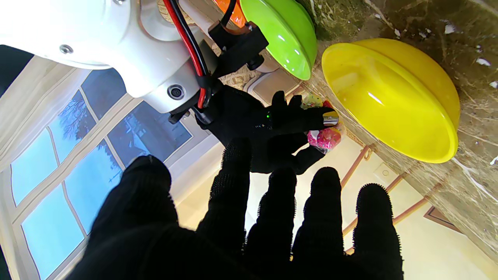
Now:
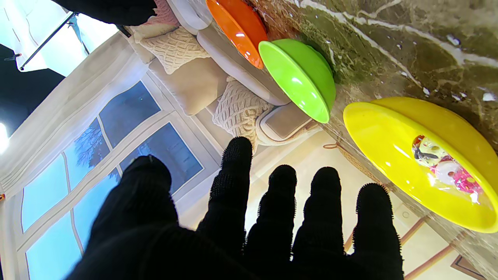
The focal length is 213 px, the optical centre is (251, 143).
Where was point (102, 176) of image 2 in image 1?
[91, 148]
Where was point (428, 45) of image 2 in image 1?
out of view
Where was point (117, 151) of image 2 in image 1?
[103, 122]
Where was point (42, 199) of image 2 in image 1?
[31, 174]
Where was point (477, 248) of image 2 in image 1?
[445, 195]
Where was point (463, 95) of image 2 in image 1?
[428, 30]
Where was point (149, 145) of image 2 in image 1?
[136, 115]
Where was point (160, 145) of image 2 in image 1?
[147, 115]
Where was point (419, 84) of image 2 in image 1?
[391, 26]
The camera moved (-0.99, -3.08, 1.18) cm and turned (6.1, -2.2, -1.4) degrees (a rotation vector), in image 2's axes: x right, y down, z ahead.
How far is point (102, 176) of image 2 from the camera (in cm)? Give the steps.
Same point in image 1: (91, 148)
Lens distortion: small
Without the rotation = (91, 148) rotated by (-6.1, 2.2, 1.4) degrees = (102, 167)
Disparity in y = 167 - 176 = -9 px, too small to triangulate
Depth by eye ≈ 69.7 cm
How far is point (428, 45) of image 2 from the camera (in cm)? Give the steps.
Same point in image 1: out of view, so can't triangulate
Depth by eye ≈ 14.8 cm
